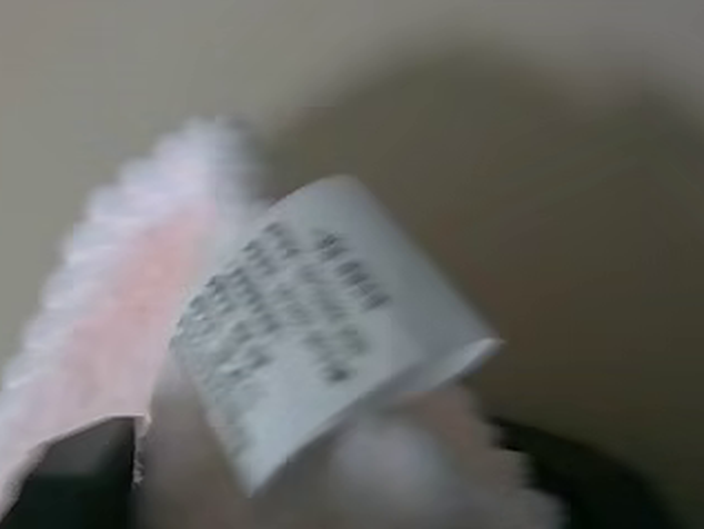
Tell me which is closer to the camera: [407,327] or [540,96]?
[407,327]

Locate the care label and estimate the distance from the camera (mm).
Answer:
[334, 323], 74 mm

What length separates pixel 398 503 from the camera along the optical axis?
74mm

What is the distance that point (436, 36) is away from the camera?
0.125 metres

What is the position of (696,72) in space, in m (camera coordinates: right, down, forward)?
(0.034, -0.019, 0.097)

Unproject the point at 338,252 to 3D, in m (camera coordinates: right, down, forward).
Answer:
(-0.001, -0.001, 0.079)

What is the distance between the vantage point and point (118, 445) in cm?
8.1

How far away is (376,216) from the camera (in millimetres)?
84

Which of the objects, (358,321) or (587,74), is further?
(587,74)

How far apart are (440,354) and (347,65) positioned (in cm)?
7.3

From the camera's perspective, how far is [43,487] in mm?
71

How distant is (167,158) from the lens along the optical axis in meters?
0.125

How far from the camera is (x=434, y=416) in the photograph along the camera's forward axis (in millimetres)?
78

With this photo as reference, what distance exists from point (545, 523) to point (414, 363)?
1.8 centimetres

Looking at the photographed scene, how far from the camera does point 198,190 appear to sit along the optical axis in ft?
0.390

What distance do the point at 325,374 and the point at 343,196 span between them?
21mm

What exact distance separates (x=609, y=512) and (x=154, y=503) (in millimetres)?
40
